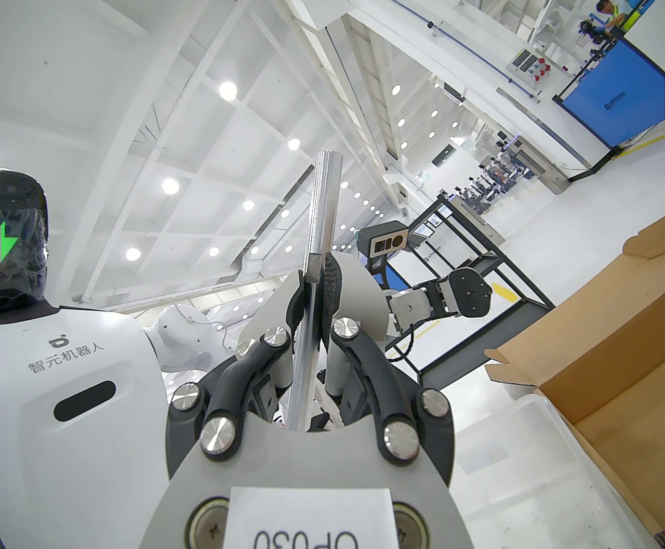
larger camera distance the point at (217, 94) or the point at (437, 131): The point at (437, 131)
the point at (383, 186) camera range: 6.37 m
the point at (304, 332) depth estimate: 0.13 m
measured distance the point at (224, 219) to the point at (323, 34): 3.23 m
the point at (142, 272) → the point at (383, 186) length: 5.60 m
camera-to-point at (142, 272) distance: 4.41 m
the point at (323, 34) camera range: 3.06 m
